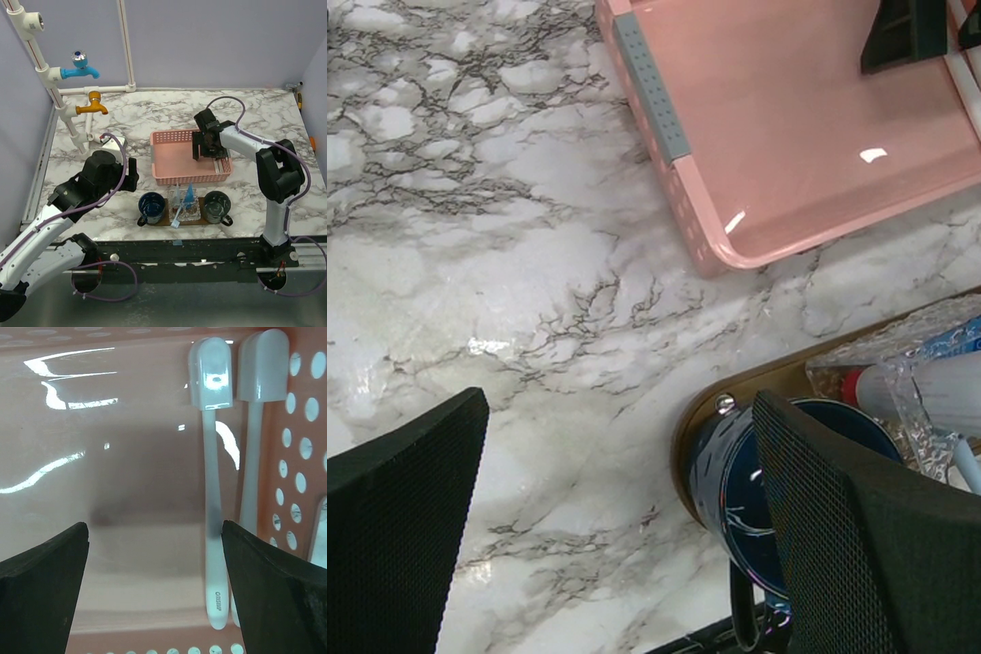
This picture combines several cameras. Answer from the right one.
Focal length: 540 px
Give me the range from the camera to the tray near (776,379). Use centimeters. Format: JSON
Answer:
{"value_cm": 32.3}
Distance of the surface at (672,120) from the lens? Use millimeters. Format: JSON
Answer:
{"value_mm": 267}
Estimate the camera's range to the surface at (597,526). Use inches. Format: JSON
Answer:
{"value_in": 12.7}
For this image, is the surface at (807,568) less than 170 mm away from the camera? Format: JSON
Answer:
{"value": true}
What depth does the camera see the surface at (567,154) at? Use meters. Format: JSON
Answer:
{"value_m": 0.343}
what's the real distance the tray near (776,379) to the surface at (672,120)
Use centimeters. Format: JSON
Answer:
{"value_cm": 15.9}
